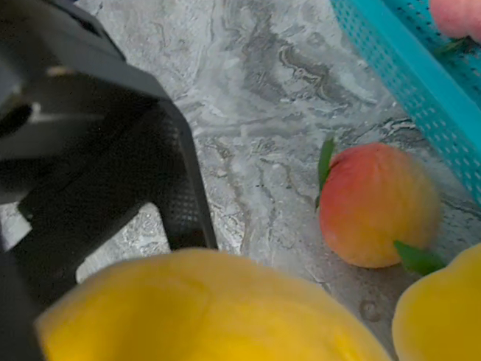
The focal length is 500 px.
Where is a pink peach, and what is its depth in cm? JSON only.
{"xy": [381, 204], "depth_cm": 26.3}
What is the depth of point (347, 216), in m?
0.270
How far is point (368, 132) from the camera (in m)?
0.365
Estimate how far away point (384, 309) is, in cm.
29.4
